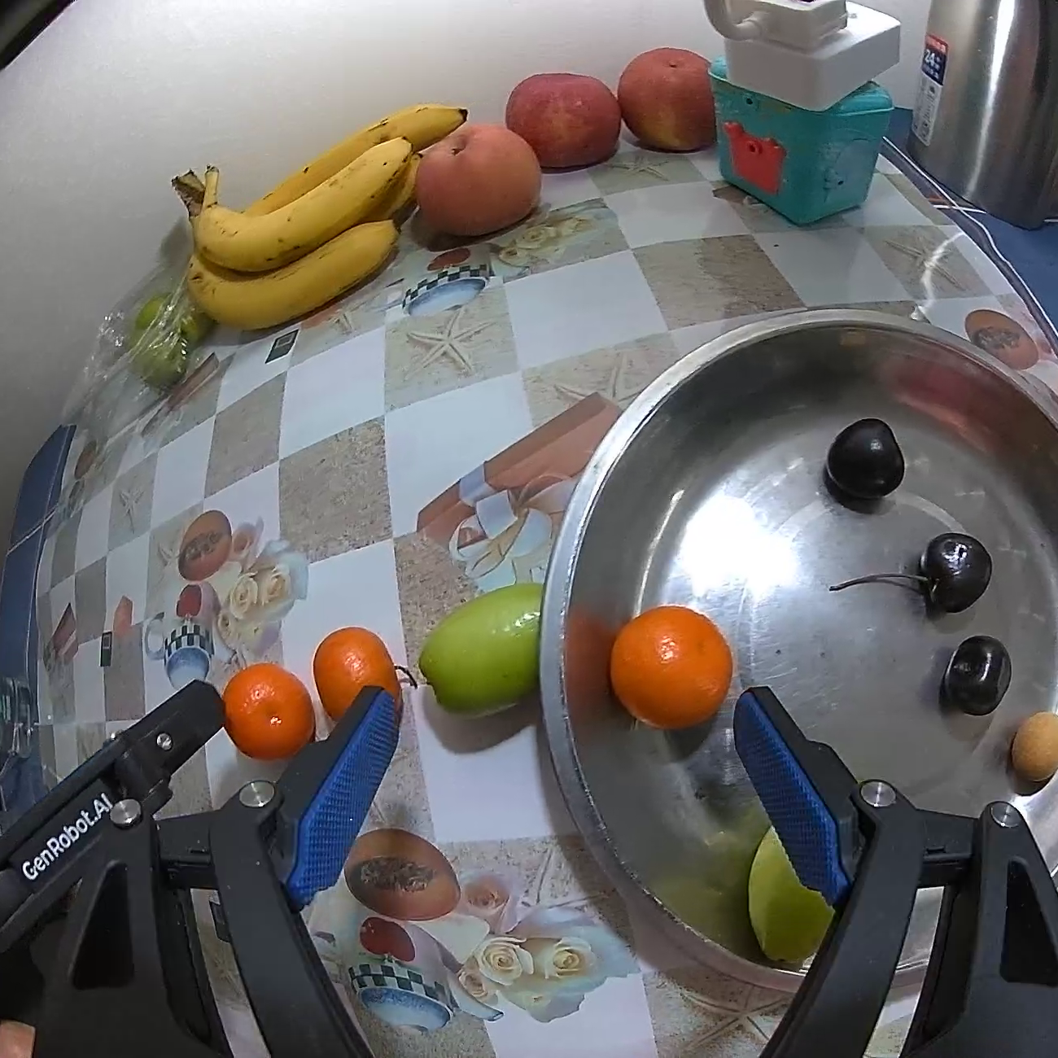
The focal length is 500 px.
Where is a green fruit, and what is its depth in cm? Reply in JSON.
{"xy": [481, 655], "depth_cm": 14.4}
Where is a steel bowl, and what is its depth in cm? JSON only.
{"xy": [702, 504], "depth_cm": 17.0}
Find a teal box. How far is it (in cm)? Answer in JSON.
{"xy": [806, 163], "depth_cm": 16.2}
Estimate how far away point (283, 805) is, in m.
0.068
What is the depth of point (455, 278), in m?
0.234
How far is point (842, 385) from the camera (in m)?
0.162
